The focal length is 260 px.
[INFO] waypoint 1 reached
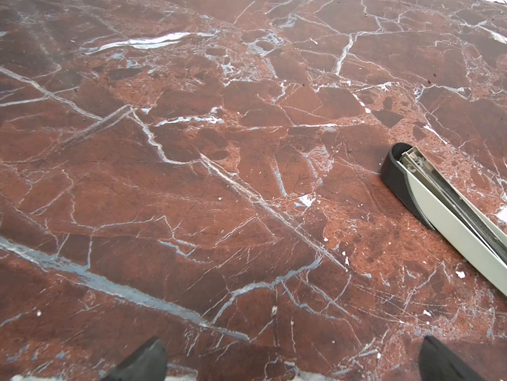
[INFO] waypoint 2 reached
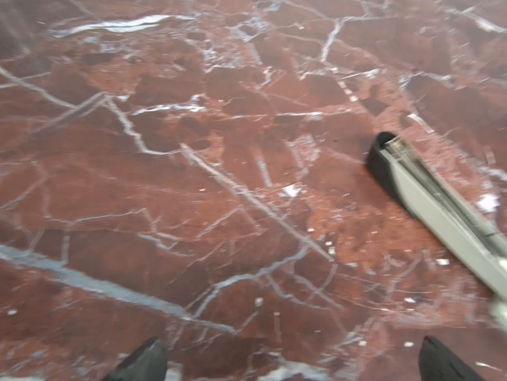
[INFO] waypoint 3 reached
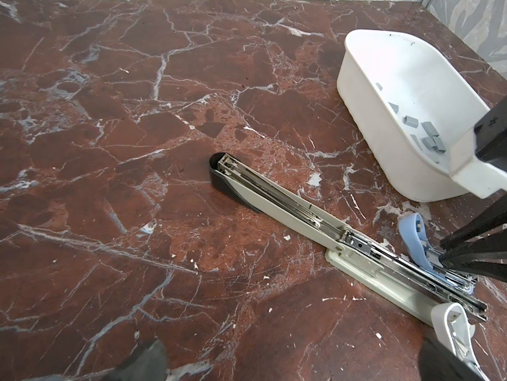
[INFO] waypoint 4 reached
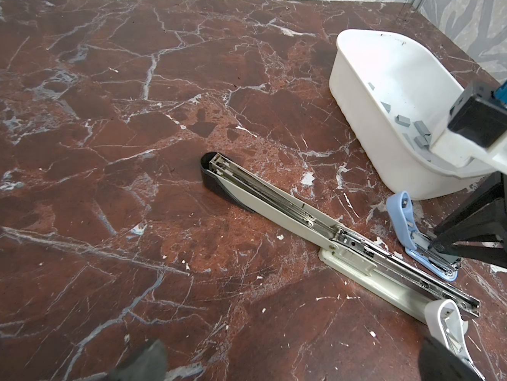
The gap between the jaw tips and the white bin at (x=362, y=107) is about 287 mm.
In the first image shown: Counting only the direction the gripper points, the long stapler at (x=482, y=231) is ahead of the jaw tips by 88 mm.
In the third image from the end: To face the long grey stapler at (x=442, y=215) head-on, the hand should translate 108 mm right and 0 mm up.
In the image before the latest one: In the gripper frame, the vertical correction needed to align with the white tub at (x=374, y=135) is 16 mm up.
